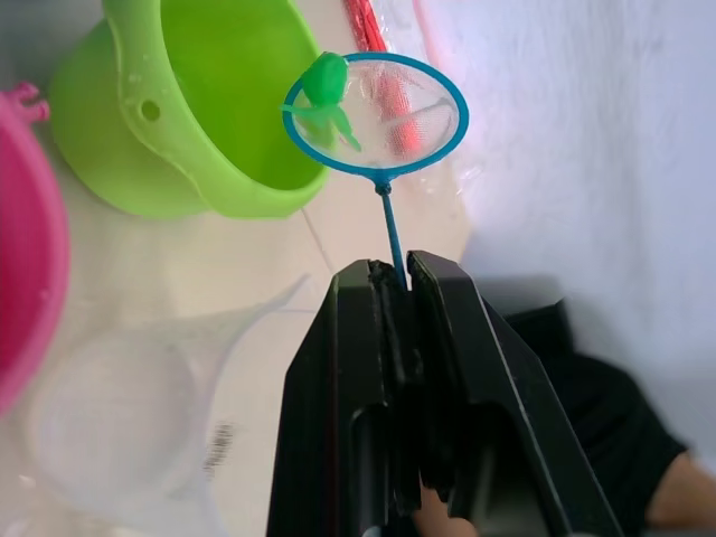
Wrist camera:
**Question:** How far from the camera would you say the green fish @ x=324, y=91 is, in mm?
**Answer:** About 175 mm.

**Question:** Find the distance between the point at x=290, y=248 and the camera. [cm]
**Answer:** About 35.8 cm.

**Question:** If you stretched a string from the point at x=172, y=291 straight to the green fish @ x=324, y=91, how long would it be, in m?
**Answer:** About 0.154 m.

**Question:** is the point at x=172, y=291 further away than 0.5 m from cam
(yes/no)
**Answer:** No.

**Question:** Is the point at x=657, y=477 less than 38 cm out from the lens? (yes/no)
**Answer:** No.

